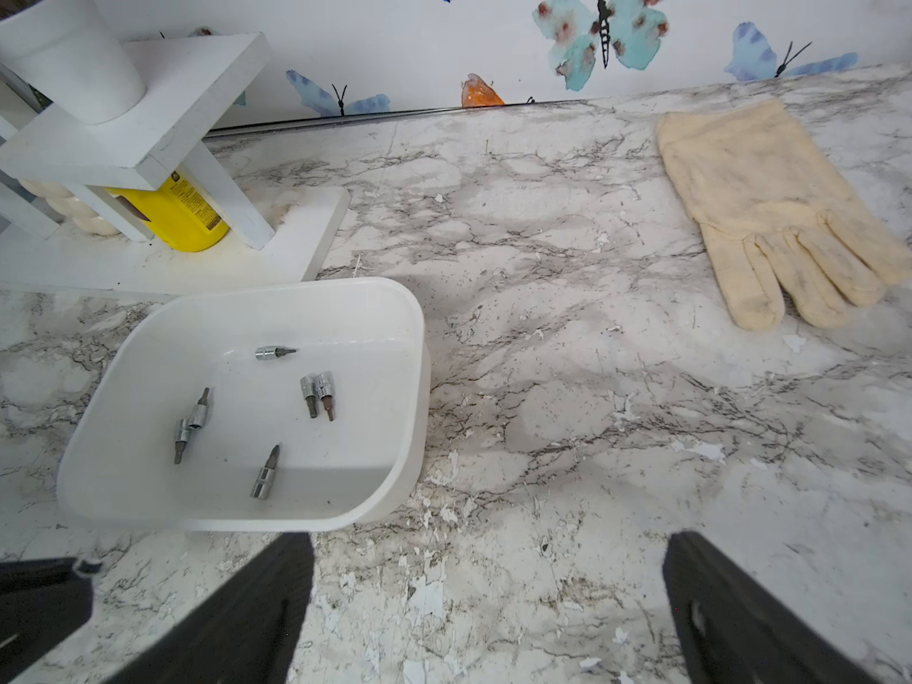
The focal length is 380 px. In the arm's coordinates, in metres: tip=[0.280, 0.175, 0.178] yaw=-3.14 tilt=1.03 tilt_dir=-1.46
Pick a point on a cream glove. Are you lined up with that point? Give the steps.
Cream glove: at (776, 214)
Spot straight below the gripper: (525, 582)
Gap right in the image: about 0.223 m
Gap up in the image: about 0.250 m
Image right, in the arm's axes = (cos(yaw), sin(yaw)) = (cos(-3.14), sin(-3.14)) = (-1.000, -0.002)
Image up, in the arm's axes = (-sin(yaw), cos(yaw)) = (0.002, -1.000)
Move = gap right * image right + gap up * image up = 0.223 * (-1.000, -0.002) + 0.250 * (0.002, -1.000) = (-0.223, -0.250) m
Target = tip + move = (0.280, 0.175) + (-0.223, -0.250) = (0.057, -0.075) m
Distance to move = sqrt((-0.223)^2 + (-0.250)^2) = 0.335 m
Lined up (within 0.02 m)? 0.335 >= 0.02, so no
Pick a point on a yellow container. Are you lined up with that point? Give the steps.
Yellow container: at (184, 214)
Spot straight below the gripper: (525, 582)
Gap right in the image: about -0.306 m
Gap up in the image: about 0.277 m
Image right, in the arm's axes = (cos(yaw), sin(yaw)) = (cos(-3.14), sin(-3.14)) = (-1.000, -0.002)
Image up, in the arm's axes = (-sin(yaw), cos(yaw)) = (0.002, -1.000)
Move = gap right * image right + gap up * image up = -0.306 * (-1.000, -0.002) + 0.277 * (0.002, -1.000) = (0.307, -0.276) m
Target = tip + move = (0.280, 0.175) + (0.307, -0.276) = (0.587, -0.101) m
Distance to move = sqrt(0.307^2 + (-0.276)^2) = 0.413 m
Lined up (within 0.02 m)? 0.413 >= 0.02, so no
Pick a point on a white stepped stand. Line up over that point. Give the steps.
White stepped stand: at (166, 118)
Spot straight below the gripper: (525, 582)
Gap right in the image: about -0.213 m
Gap up in the image: about 0.237 m
Image right, in the arm's axes = (cos(yaw), sin(yaw)) = (cos(-3.14), sin(-3.14)) = (-1.000, -0.002)
Image up, in the arm's axes = (-sin(yaw), cos(yaw)) = (0.002, -1.000)
Move = gap right * image right + gap up * image up = -0.213 * (-1.000, -0.002) + 0.237 * (0.002, -1.000) = (0.213, -0.237) m
Target = tip + move = (0.280, 0.175) + (0.213, -0.237) = (0.493, -0.062) m
Distance to move = sqrt(0.213^2 + (-0.237)^2) = 0.319 m
Lined up before moving (within 0.02 m)? 0.319 >= 0.02, so no
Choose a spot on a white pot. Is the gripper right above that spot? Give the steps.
White pot: at (65, 53)
Spot straight below the gripper: (525, 582)
Gap right in the image: about -0.249 m
Gap up in the image: about 0.245 m
Image right, in the arm's axes = (cos(yaw), sin(yaw)) = (cos(-3.14), sin(-3.14)) = (-1.000, -0.002)
Image up, in the arm's axes = (-sin(yaw), cos(yaw)) = (0.002, -1.000)
Move = gap right * image right + gap up * image up = -0.249 * (-1.000, -0.002) + 0.245 * (0.002, -1.000) = (0.249, -0.245) m
Target = tip + move = (0.280, 0.175) + (0.249, -0.245) = (0.529, -0.070) m
Distance to move = sqrt(0.249^2 + (-0.245)^2) = 0.349 m
Lined up (within 0.02 m)? 0.349 >= 0.02, so no
